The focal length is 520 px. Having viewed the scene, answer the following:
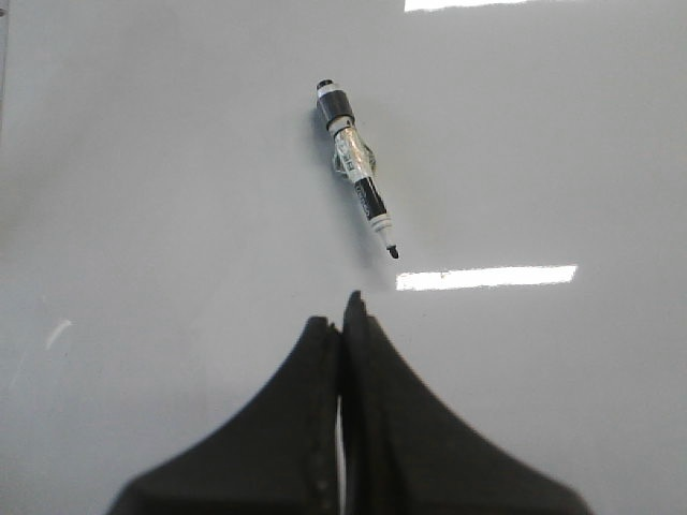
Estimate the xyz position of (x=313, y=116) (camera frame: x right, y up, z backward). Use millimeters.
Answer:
(-23, 88, -396)

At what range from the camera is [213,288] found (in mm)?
374

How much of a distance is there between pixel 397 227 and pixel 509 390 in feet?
0.435

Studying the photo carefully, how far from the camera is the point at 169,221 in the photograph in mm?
384

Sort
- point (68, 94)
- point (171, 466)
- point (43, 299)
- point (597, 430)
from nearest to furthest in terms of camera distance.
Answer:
point (171, 466) < point (597, 430) < point (43, 299) < point (68, 94)

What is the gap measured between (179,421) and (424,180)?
23.8cm

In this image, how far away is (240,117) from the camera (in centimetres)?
39.8

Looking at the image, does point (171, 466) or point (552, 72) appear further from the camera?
point (552, 72)

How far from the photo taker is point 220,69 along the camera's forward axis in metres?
0.405

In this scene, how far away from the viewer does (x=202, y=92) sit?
0.402 meters

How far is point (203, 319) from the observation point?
1.214 feet

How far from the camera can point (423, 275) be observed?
1.218 feet

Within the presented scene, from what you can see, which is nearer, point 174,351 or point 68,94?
point 174,351

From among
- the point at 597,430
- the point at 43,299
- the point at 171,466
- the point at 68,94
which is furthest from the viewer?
the point at 68,94

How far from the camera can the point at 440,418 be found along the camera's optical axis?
7.9 cm

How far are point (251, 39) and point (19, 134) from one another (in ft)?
0.618

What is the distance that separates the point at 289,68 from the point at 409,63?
0.301ft

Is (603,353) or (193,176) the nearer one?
(603,353)

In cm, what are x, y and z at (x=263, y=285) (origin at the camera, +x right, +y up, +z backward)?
(-5.7, -3.7, -37.3)

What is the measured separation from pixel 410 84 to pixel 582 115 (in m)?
0.127

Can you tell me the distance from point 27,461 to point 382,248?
28.0 cm

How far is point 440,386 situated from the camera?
1.169ft

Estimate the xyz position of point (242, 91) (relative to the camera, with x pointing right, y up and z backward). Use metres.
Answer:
(-0.078, 0.108, -0.401)
